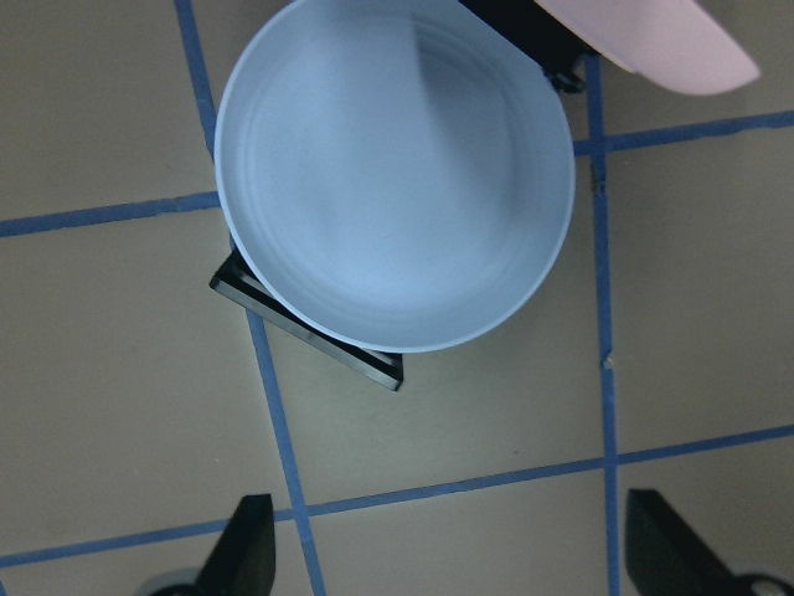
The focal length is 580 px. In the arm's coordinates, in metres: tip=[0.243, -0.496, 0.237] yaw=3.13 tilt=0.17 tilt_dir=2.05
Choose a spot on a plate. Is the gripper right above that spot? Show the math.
Plate: at (395, 149)
Spot straight below the gripper: (396, 314)
Offset right in the image ≈ 0.004 m
Offset up in the image ≈ 0.095 m
Image right, in the arm's axes = (cos(yaw), sin(yaw)) = (cos(3.13), sin(3.13)) = (-1.000, 0.012)
Image up, in the arm's axes = (-sin(yaw), cos(yaw)) = (-0.012, -1.000)
Move = offset right · image right + offset up · image up = 0.004 · (-1.000, 0.012) + 0.095 · (-0.012, -1.000) = (-0.005, -0.095) m
Target = tip + move = (0.243, -0.496) + (-0.005, -0.095) = (0.238, -0.591) m
Length of the move = √((-0.005)² + (-0.095)²) = 0.095 m
Lined up (within 0.02 m)? 0.095 ≥ 0.02, so no
